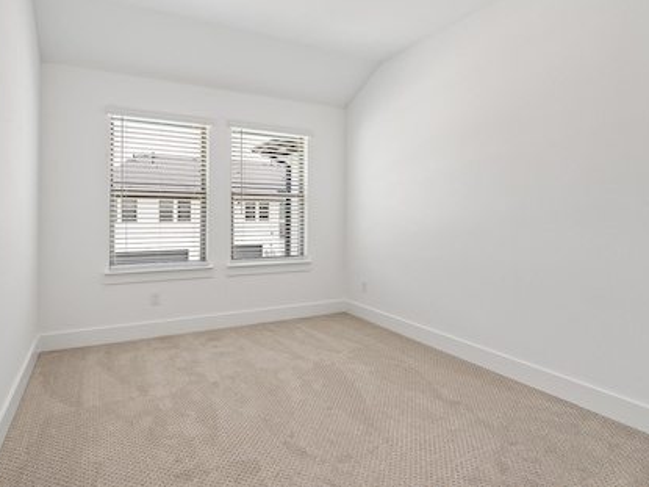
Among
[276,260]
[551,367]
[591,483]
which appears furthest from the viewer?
[276,260]

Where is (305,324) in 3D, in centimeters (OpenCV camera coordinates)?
(-21, 82, 410)

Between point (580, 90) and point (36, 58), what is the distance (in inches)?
149

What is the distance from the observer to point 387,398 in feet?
8.36

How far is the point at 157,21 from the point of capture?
9.62ft

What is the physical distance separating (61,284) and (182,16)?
241 cm

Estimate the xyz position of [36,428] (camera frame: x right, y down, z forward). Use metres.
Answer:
(-1.53, 0.97, 2.07)

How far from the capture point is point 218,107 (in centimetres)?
376

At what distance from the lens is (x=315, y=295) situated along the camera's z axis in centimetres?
449

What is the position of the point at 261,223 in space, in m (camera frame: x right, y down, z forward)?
(-0.69, -0.24, 4.22)

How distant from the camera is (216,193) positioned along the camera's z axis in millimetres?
3845

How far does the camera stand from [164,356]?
3.14 meters

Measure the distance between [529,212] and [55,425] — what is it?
3.15 metres

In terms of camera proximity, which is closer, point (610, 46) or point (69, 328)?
point (610, 46)

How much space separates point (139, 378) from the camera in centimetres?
272

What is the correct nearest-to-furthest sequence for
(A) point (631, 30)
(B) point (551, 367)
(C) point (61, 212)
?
(A) point (631, 30) < (B) point (551, 367) < (C) point (61, 212)

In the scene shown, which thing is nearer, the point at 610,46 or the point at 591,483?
the point at 591,483

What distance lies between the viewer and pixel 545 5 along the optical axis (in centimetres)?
256

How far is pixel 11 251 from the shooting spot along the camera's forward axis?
2118 mm

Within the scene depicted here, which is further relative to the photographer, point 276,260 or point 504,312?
point 276,260

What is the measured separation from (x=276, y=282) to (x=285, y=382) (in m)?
1.61

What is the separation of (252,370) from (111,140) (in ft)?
7.64

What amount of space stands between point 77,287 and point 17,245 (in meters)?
1.09
